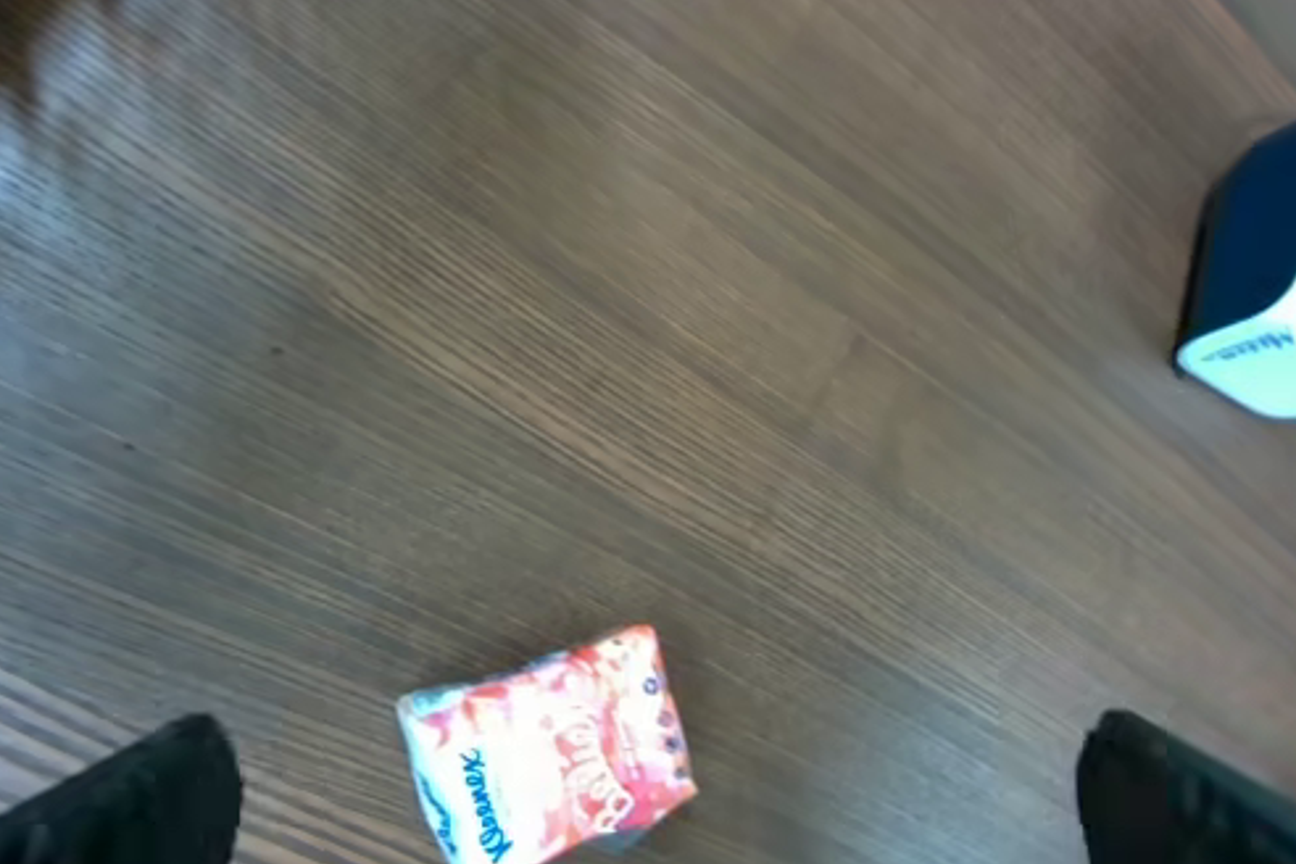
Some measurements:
1. Does the width of the small red-and-white packet seen at (546,744) exceed 90 millimeters?
No
2. What is the longest measurement of the small red-and-white packet seen at (546,744)? [mm]
72
3. Quick one: depth of the small red-and-white packet seen at (546,744)? [mm]
227
